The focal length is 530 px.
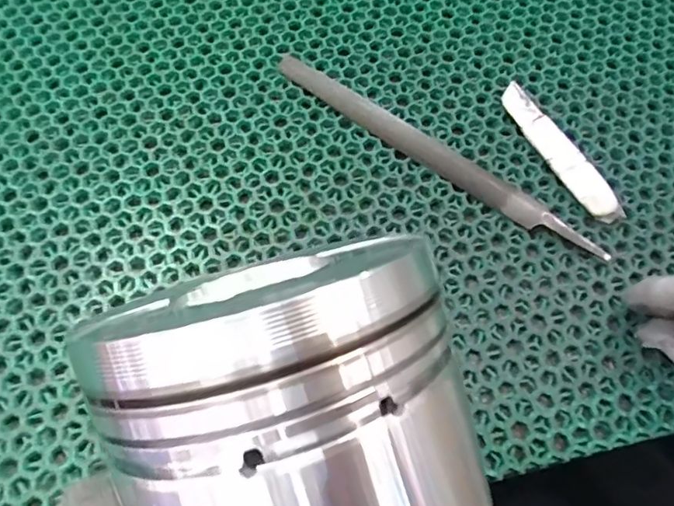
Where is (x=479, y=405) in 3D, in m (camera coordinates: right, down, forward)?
(0.075, 0.080, 0.275)

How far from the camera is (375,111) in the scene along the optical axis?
1.145 feet

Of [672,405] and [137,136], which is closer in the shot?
[672,405]

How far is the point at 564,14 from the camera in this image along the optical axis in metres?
0.383

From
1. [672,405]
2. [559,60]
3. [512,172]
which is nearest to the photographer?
[672,405]

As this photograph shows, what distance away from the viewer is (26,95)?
1.215 feet

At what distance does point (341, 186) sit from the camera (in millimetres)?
331

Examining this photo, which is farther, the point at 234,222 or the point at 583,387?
the point at 234,222

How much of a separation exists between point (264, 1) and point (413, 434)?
35.9cm

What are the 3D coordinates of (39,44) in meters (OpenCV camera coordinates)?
(-0.204, -0.143, 0.388)

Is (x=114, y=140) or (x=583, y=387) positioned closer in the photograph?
(x=583, y=387)

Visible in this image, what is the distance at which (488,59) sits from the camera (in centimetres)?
36.9

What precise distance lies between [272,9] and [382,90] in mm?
109

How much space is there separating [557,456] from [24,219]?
32.6cm

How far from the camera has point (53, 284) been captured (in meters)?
0.313

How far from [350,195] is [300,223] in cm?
3.5

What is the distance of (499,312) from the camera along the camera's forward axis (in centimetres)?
29.5

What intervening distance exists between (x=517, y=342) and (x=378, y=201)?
0.117m

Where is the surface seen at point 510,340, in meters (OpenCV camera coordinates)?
(0.097, 0.048, 0.288)

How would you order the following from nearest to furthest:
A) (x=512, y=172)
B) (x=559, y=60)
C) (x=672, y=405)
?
(x=672, y=405), (x=512, y=172), (x=559, y=60)

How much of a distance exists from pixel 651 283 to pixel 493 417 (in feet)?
0.353

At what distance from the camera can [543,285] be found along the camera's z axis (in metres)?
0.300

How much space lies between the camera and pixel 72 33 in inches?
15.42
